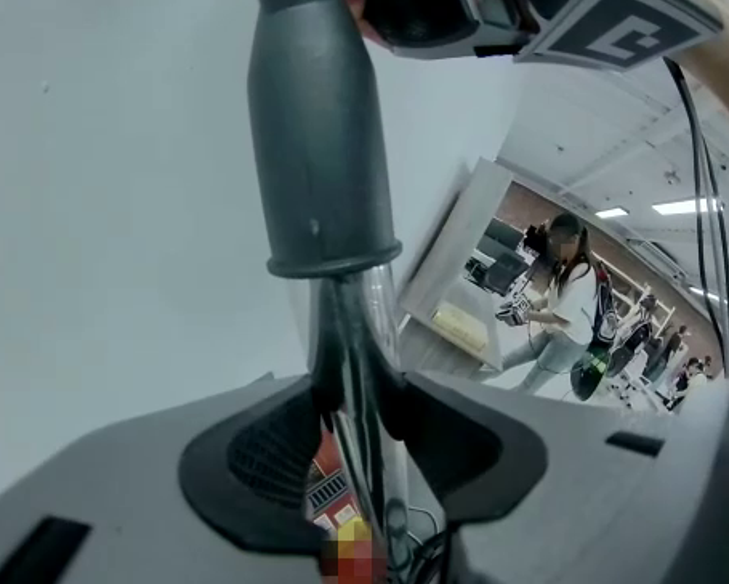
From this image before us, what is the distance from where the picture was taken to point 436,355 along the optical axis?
3.210 ft

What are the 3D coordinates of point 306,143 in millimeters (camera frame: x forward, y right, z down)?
(68, -19, -48)

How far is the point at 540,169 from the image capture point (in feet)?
13.57

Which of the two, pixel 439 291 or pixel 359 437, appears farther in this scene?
pixel 439 291

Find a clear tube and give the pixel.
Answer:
(361,336)

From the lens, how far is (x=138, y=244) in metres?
0.15

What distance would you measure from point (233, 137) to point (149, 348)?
0.23 meters

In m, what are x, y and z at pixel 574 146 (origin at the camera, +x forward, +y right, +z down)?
(2.581, 3.234, -2.110)

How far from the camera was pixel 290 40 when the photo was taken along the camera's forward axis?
0.06m

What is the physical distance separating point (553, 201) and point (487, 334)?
631.4cm

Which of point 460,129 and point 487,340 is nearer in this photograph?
point 460,129

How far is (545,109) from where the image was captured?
2178 mm

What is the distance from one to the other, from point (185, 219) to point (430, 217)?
748 millimetres

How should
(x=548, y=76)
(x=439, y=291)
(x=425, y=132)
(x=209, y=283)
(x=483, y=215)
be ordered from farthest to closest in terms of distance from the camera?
(x=548, y=76)
(x=439, y=291)
(x=483, y=215)
(x=425, y=132)
(x=209, y=283)

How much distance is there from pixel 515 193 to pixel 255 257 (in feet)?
22.79

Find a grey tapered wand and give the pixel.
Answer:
[314, 95]

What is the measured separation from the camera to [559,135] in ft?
8.38

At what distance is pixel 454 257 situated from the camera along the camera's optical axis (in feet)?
2.75

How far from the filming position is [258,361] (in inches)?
16.05
